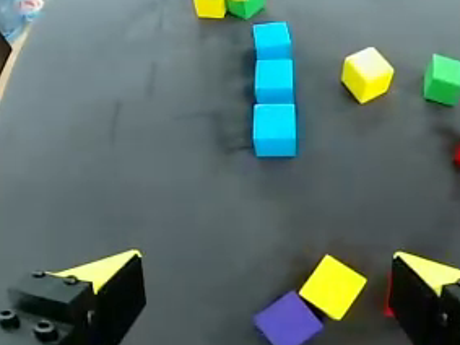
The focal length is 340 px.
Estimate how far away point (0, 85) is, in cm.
139.7
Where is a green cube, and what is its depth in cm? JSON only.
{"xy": [447, 72], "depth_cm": 26.1}
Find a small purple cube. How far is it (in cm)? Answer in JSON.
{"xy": [288, 321], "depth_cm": 17.8}
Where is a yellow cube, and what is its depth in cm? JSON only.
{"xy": [368, 75], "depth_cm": 26.2}
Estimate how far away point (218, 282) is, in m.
0.22
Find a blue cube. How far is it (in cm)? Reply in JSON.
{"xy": [273, 117], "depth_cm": 25.0}
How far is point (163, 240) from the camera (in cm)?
23.7
